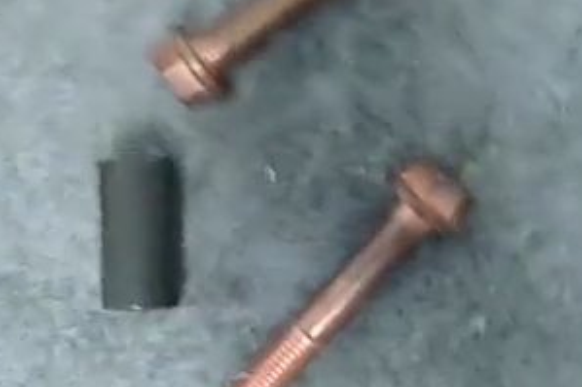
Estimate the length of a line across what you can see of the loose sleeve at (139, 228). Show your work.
True span ≈ 1.8 cm
Endpoints: (100, 229), (181, 227)
Span in the image = √((181 - 100)² + (229 - 227)²) = 81 px
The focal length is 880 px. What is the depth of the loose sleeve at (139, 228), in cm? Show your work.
Distance from the camera = focal length × true span / span in the image = 880 × 1.8 / 81 = 19.6 cm
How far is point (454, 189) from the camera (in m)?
0.18
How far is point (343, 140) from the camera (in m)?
0.20
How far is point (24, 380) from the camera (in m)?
0.22
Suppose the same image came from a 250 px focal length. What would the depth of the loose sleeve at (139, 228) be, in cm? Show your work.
Distance from the camera = focal length × true span / span in the image = 250 × 1.8 / 81 = 5.6 cm
